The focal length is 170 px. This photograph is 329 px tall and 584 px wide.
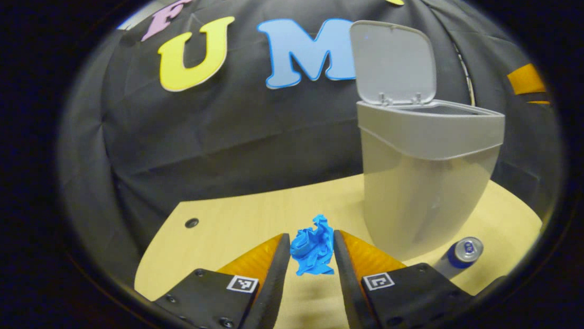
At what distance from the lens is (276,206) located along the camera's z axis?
0.496 metres

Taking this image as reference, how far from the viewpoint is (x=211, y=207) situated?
541mm

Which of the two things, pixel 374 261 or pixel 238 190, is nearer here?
pixel 374 261

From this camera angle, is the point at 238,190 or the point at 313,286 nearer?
the point at 313,286

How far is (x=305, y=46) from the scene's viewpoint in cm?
48.4

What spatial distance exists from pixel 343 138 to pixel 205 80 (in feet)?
1.956

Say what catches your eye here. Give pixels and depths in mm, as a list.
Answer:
- open-lidded bin (427, 176): 145 mm
- crumpled paper (313, 250): 125 mm
- desk (224, 239): 385 mm

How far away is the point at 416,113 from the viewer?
128mm

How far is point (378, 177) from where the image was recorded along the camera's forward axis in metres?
0.247

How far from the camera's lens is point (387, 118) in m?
0.177

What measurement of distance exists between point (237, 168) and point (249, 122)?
0.679 ft

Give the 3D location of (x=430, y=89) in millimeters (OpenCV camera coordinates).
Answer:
(312, -194, 251)

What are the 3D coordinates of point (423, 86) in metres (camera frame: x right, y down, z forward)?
(0.289, -0.199, 0.254)

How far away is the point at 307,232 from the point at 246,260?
6.1 cm

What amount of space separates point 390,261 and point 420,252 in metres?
0.255

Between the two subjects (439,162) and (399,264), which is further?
(439,162)

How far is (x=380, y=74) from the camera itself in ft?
0.860

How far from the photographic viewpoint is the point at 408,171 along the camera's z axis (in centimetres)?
16.3
